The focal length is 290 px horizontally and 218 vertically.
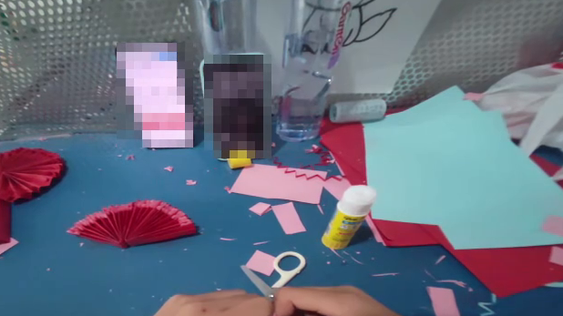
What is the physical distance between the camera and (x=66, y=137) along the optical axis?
1.468ft

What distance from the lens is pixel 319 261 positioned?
0.854 feet

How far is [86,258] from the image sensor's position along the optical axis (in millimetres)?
239

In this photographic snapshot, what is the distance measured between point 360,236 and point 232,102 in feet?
0.851

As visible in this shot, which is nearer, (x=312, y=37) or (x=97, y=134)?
(x=312, y=37)

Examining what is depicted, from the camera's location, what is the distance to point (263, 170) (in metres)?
0.383

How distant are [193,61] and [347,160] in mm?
254

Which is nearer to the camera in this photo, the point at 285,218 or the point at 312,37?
the point at 285,218

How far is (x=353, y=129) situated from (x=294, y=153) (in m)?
0.114

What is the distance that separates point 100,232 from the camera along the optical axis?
255 millimetres

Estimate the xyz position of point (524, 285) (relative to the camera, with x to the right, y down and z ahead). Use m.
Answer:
(0.203, 0.143, 0.253)

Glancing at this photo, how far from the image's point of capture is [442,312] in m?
0.221

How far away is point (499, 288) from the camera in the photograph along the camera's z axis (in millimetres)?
248

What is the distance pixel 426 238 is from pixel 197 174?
0.896 feet

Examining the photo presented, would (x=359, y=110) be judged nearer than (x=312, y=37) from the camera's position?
No

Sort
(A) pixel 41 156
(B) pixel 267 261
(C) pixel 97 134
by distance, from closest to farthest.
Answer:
(B) pixel 267 261
(A) pixel 41 156
(C) pixel 97 134

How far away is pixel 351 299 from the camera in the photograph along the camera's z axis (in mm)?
167

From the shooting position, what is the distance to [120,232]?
0.255 metres

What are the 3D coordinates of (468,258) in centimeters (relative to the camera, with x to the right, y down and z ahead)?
(16.9, 12.2, 27.2)

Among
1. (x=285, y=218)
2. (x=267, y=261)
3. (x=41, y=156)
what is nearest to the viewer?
(x=267, y=261)

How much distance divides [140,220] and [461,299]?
307 millimetres

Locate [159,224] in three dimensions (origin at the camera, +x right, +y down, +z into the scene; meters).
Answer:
(-0.125, 0.087, 0.268)

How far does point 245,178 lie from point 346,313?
241 mm
